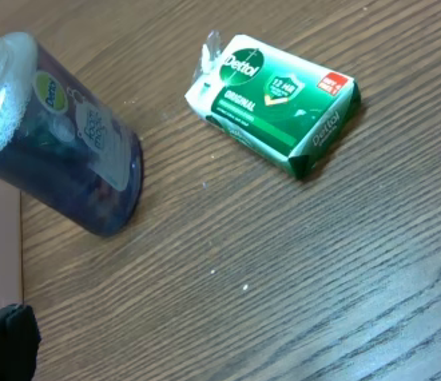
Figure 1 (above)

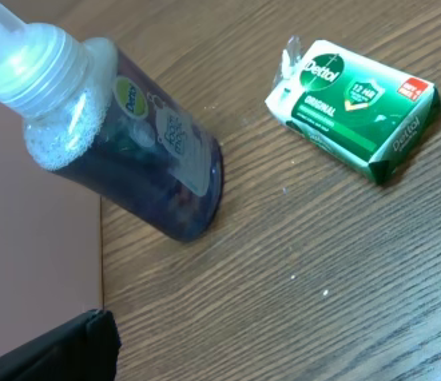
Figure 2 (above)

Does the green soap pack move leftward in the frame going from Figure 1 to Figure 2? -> No.
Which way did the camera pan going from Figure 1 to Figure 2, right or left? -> Left.
